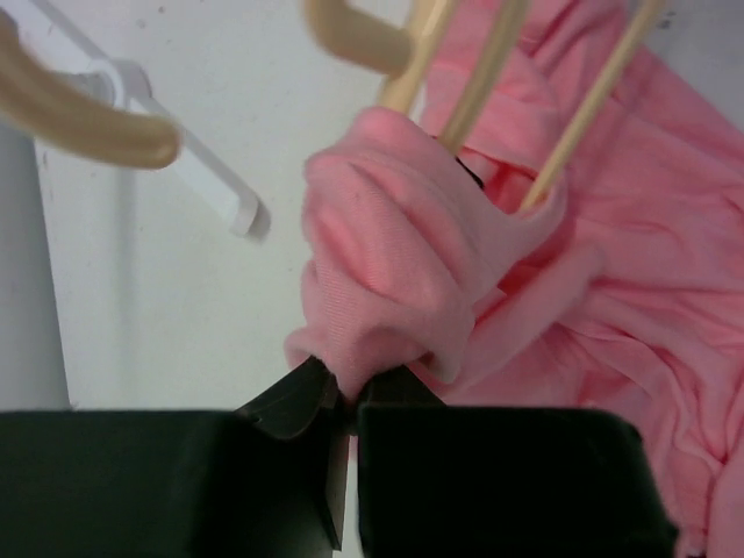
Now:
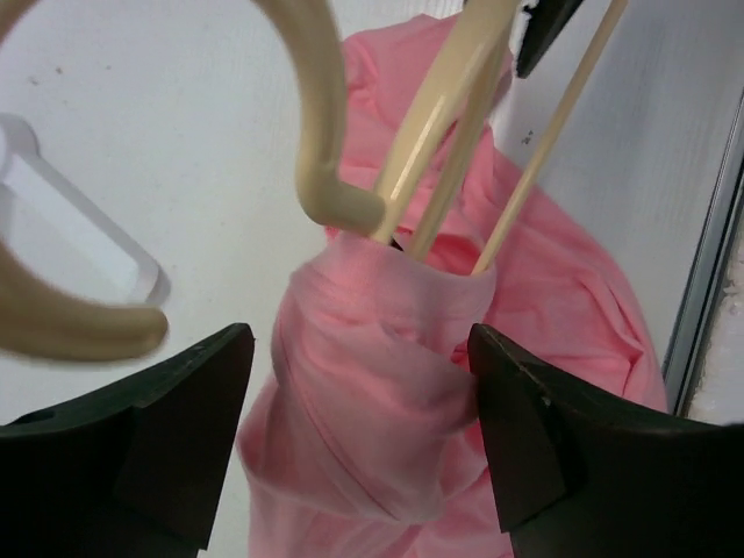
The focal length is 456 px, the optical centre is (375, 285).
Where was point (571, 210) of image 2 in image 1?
[726, 107]
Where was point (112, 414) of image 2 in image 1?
on the gripper
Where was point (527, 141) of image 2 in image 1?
[665, 24]
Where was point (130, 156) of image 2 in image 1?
[227, 89]
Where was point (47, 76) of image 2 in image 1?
[151, 16]
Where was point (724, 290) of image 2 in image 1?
out of view
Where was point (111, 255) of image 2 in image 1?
[215, 189]
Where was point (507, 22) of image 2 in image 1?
moved
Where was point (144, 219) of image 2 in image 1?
[243, 152]
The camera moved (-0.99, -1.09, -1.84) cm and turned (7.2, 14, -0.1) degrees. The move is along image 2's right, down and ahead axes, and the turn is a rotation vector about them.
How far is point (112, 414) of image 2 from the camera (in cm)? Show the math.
Match in image 1: it moves with the camera, so can't triangulate
Estimated depth ≈ 7.7 cm
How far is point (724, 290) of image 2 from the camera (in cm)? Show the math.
Match in image 1: out of view, so can't triangulate
Estimated depth ≈ 28.1 cm
